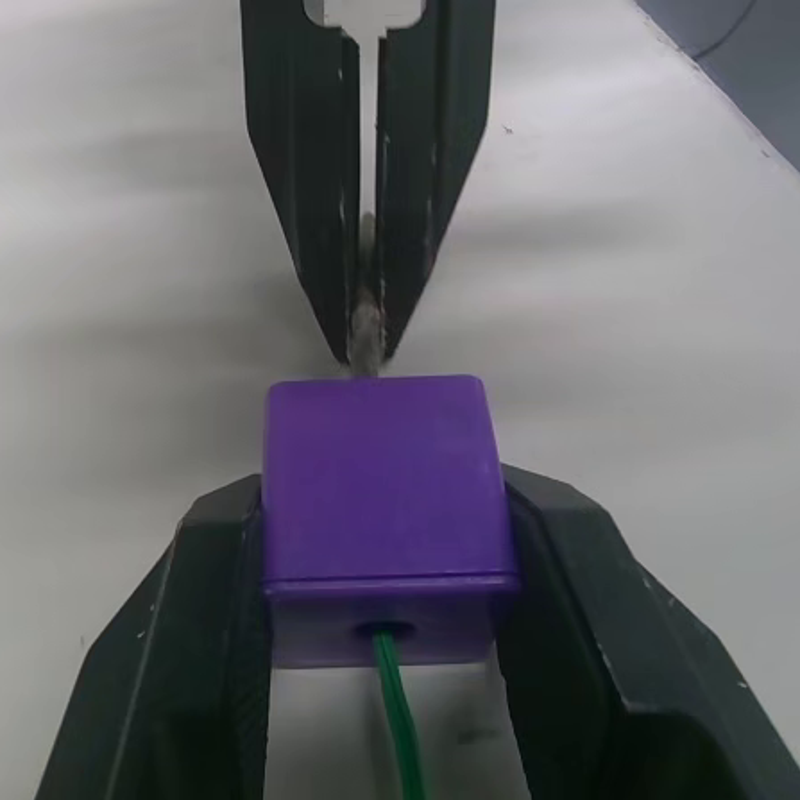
width of the small purple cube block at pixel (x=385, y=480): 0.027 metres
